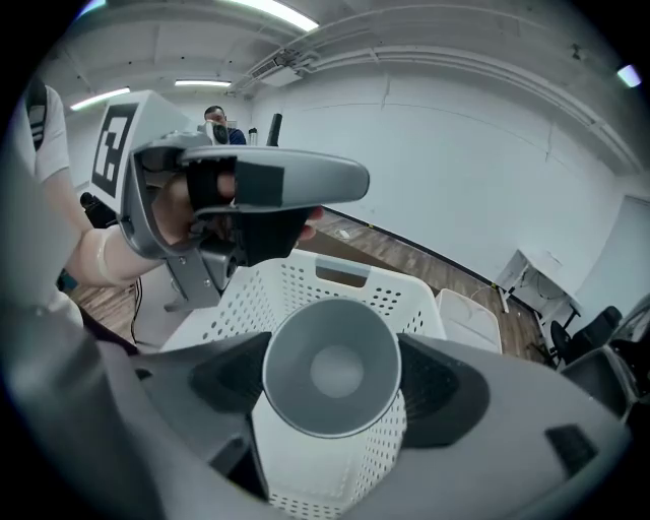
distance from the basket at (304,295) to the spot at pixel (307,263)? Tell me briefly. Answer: The basket at (304,295) and the spot at pixel (307,263) sit about 6 centimeters from each other.
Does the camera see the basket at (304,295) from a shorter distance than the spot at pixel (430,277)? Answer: Yes
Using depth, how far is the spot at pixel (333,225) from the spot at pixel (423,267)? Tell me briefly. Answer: Straight-line distance, the spot at pixel (333,225) to the spot at pixel (423,267): 158 centimeters.
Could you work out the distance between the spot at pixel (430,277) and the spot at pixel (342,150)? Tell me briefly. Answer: distance from the spot at pixel (430,277) to the spot at pixel (342,150) is roughly 254 centimeters
